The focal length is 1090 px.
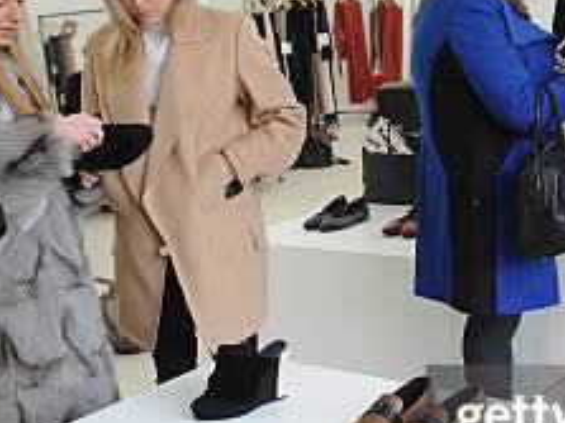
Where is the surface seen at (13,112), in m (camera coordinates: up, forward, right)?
(0.18, 2.03, -0.49)

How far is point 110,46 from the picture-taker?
2432 millimetres

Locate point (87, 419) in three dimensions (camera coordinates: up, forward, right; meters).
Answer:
(-0.39, 2.00, -0.36)

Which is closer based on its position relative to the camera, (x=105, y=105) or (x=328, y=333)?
(x=105, y=105)

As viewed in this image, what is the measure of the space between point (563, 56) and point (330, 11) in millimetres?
8986

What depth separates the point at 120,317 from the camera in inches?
97.9

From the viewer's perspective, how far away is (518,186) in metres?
2.43

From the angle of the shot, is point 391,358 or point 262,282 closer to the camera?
point 262,282

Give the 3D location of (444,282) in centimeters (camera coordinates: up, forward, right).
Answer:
(-17, 263, 39)

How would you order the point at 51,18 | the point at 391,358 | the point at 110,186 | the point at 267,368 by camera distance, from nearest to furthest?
1. the point at 267,368
2. the point at 110,186
3. the point at 391,358
4. the point at 51,18

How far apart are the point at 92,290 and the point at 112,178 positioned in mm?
373

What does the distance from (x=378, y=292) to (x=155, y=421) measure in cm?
153

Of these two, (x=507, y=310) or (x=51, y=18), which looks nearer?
(x=507, y=310)

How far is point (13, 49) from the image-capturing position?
2.12 m

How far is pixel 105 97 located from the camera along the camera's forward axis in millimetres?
2430

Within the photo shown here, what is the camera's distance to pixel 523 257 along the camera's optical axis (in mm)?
2479

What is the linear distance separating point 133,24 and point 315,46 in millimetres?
8193

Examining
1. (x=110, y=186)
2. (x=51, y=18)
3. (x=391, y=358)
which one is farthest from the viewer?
(x=51, y=18)

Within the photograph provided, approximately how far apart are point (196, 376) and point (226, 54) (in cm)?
71

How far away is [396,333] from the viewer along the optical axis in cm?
339

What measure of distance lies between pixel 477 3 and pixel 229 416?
40.7 inches

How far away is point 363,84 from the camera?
38.2 ft

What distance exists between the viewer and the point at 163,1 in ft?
7.59
